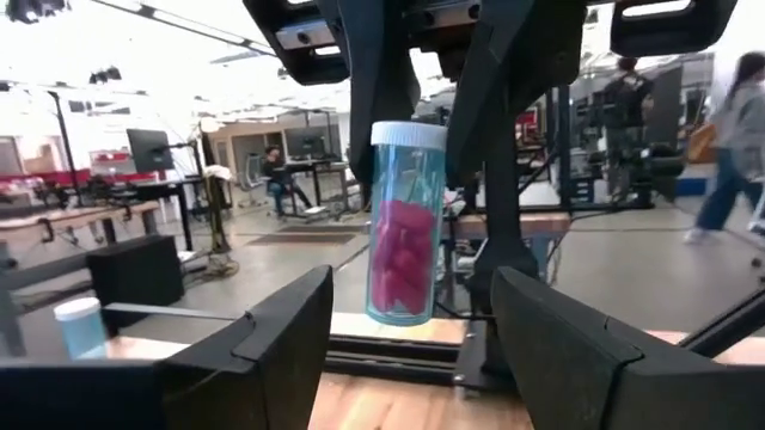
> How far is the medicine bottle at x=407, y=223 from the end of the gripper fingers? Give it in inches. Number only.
0.7
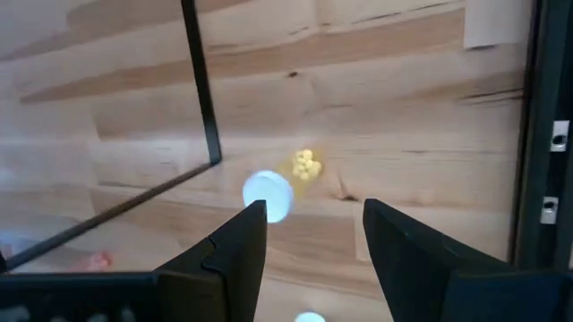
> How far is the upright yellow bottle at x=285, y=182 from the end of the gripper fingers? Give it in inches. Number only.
1.5
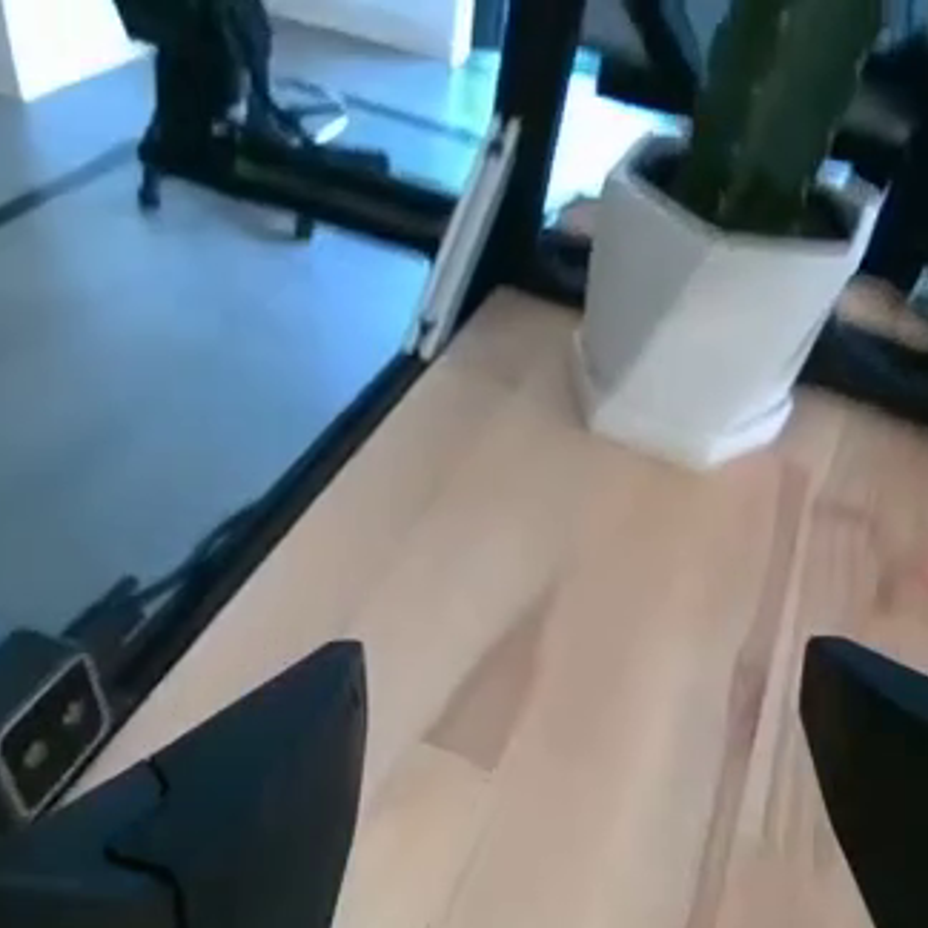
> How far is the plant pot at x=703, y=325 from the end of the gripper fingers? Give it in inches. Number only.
14.6
